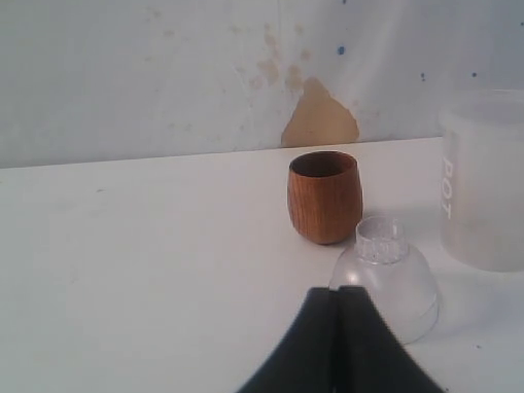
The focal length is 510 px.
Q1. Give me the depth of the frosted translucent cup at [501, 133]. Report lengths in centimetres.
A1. 38.9 cm

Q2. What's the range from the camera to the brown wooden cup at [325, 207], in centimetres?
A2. 47.4 cm

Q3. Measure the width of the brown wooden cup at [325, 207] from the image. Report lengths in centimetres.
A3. 7.2 cm

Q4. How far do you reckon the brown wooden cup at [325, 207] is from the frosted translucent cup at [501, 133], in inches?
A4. 6.7 in

